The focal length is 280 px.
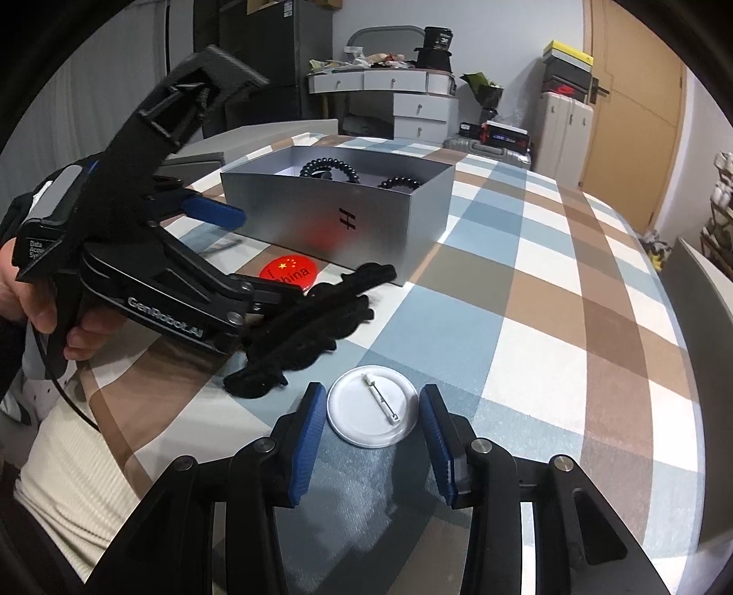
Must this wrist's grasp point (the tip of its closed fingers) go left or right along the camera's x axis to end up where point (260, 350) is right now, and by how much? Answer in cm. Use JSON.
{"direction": "left", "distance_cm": 5.9}

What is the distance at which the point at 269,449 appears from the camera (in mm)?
74

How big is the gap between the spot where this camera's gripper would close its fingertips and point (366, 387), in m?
0.006

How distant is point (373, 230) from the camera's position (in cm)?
16.7

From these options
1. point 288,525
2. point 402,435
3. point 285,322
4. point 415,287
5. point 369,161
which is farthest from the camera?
point 369,161

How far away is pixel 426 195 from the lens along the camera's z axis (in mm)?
161

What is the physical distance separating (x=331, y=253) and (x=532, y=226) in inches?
8.83

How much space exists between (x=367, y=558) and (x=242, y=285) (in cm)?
12.7

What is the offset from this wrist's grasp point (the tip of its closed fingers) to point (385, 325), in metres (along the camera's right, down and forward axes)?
(0.005, -0.032, 0.033)

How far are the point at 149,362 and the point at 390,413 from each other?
0.153 meters

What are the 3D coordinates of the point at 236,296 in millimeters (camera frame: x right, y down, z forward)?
(-61, -9, 115)

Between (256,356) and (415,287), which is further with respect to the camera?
(415,287)

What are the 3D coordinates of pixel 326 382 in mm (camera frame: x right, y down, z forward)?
(-24, 32, 136)

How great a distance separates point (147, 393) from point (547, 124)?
69.36 inches

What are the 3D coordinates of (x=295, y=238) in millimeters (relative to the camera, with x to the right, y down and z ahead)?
(-61, -62, 207)

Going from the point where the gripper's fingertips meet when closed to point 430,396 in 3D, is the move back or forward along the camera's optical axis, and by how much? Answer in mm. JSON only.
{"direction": "back", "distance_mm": 20}

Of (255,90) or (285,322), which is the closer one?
(285,322)

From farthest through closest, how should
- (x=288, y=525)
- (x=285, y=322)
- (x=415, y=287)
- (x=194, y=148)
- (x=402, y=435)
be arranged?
(x=194, y=148) → (x=415, y=287) → (x=285, y=322) → (x=402, y=435) → (x=288, y=525)

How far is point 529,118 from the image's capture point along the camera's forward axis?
1377 millimetres

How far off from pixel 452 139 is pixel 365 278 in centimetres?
144.9

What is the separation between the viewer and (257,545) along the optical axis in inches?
1.60

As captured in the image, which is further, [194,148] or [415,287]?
[194,148]

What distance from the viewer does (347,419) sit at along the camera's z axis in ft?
0.393

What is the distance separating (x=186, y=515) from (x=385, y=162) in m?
0.267

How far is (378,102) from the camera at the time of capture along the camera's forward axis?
1699mm

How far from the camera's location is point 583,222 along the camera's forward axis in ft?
0.984

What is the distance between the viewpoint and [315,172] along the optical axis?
0.230 meters
